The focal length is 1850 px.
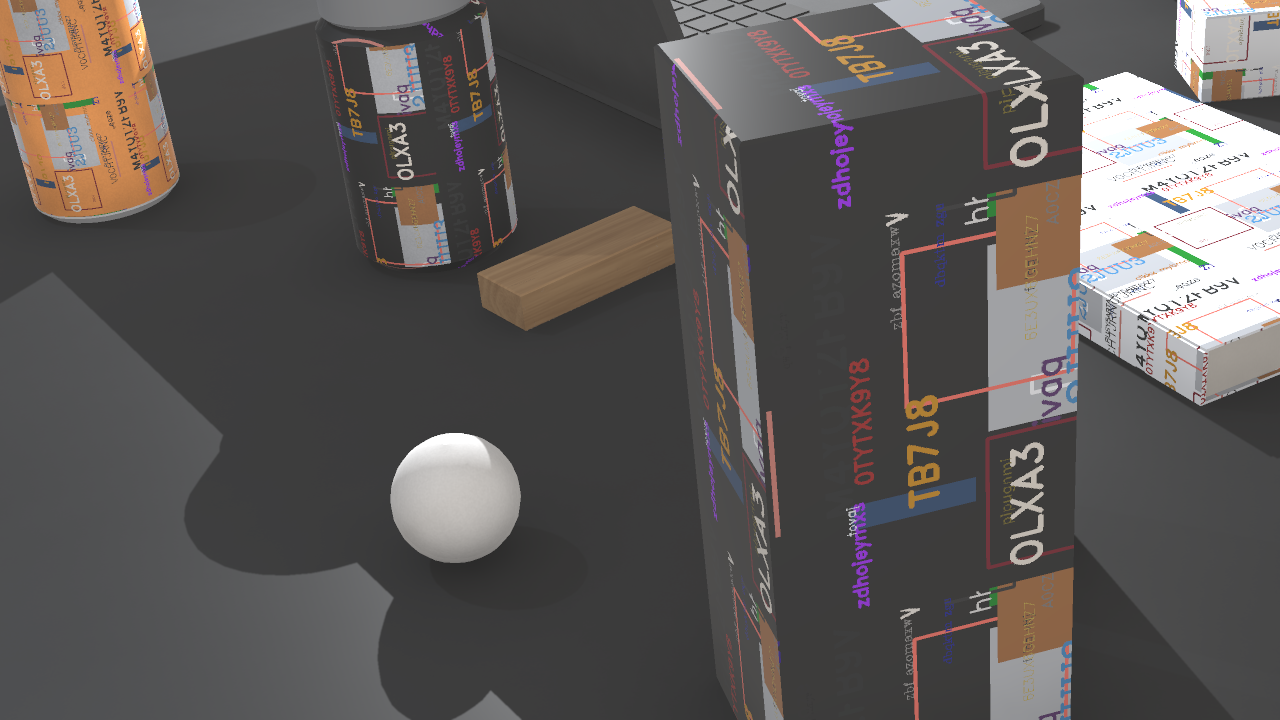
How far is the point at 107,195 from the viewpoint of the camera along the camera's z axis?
82.0cm

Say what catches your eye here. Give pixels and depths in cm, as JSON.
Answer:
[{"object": "ball", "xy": [455, 498], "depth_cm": 54.8}]

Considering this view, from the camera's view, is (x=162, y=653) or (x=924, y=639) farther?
(x=162, y=653)

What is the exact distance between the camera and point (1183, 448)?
58.8cm

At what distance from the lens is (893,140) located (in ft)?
1.231

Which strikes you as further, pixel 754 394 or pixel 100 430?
pixel 100 430

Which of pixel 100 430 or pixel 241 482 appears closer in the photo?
pixel 241 482

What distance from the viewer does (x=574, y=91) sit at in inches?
35.85

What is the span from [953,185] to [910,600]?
0.105 metres

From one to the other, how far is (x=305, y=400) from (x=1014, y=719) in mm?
310

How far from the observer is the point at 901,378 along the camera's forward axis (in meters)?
0.403

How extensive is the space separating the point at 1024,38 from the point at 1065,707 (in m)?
0.170

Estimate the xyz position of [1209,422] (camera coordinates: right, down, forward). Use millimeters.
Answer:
(185, 20, 599)

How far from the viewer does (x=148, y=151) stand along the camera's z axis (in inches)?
32.48

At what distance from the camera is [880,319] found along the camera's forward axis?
394mm

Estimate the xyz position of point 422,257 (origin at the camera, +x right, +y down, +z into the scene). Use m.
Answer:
(-0.087, -0.041, 0.741)

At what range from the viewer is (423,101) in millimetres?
709

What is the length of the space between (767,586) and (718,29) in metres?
0.549
